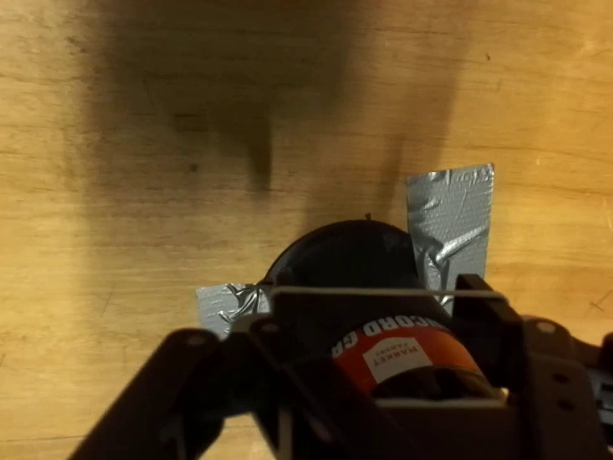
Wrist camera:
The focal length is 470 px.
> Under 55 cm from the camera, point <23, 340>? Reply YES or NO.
YES
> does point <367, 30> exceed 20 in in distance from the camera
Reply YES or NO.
NO
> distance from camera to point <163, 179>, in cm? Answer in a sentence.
The z-distance from the camera to point <163, 179> is 21.9 cm.
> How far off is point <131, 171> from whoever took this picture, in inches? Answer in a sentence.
From where the picture was taken, point <131, 171> is about 8.4 in away.
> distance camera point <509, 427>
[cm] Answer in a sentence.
From where the picture was taken, point <509, 427> is about 8.9 cm away.
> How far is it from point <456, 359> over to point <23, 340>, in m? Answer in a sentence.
From point <456, 359> to point <23, 340> it is 0.211 m.
